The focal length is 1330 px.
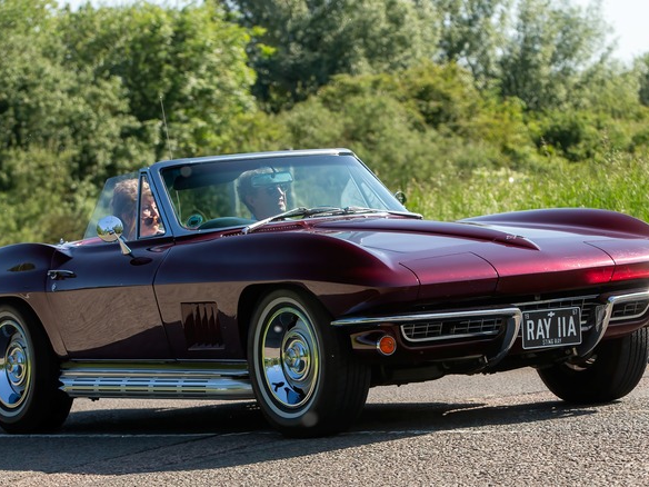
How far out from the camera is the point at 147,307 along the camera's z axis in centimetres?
730

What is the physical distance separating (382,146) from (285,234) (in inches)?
1375

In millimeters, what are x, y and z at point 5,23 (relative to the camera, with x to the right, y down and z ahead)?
(-10068, -6916, 41934)

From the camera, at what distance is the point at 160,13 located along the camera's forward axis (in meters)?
44.9

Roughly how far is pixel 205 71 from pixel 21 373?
123 ft

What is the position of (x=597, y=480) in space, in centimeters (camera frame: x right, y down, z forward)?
(101, 88, 495)

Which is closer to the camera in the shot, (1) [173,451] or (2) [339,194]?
(1) [173,451]

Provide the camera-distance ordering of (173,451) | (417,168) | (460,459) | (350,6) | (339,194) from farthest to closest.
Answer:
1. (350,6)
2. (417,168)
3. (339,194)
4. (173,451)
5. (460,459)

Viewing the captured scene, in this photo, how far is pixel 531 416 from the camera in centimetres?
675

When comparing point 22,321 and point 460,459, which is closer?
point 460,459

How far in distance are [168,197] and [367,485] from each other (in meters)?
3.01

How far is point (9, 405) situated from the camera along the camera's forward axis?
8.32 meters

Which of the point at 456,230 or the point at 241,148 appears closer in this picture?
the point at 456,230

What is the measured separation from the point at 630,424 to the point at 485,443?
0.76m

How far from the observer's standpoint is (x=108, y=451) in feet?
22.5

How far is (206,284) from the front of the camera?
22.4ft

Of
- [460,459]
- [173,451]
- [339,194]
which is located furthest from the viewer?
[339,194]

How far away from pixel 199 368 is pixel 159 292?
1.57 ft

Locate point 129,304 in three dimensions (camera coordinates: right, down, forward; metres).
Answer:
(-1.09, 0.34, 7.42)

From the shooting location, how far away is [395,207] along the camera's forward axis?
7960mm

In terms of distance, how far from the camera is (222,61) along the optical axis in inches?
1838

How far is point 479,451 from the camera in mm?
5684

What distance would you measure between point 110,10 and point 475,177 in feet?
78.2
